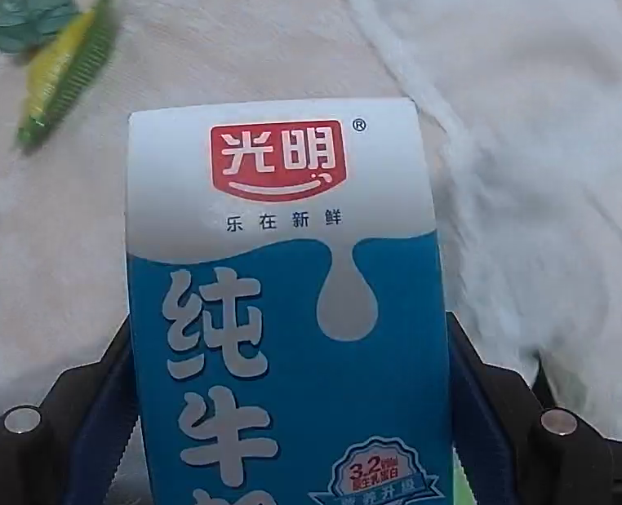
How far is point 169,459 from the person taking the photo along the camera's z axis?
89 millimetres

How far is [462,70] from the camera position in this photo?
18.8cm

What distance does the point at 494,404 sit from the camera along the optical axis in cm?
8.3

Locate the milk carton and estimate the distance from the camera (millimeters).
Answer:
(291, 335), 94 millimeters

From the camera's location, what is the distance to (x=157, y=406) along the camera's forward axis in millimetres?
90

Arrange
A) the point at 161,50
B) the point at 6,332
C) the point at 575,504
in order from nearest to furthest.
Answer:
1. the point at 575,504
2. the point at 6,332
3. the point at 161,50

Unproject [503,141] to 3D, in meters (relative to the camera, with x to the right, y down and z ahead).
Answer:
(0.073, -0.040, 0.178)

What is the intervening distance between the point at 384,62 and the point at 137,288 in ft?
0.516

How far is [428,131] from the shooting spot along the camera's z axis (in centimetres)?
18.8

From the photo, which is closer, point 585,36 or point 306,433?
point 306,433

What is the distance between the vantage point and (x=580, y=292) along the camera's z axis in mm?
452

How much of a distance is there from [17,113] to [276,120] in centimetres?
27.1

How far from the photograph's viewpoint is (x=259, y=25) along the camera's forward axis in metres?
0.239

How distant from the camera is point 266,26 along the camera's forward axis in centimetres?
23.7

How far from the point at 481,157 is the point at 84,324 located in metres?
0.179

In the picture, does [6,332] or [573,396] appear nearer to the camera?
[6,332]

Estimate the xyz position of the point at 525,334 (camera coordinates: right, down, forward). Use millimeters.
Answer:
(132, 53, 290)

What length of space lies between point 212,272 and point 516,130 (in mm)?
137
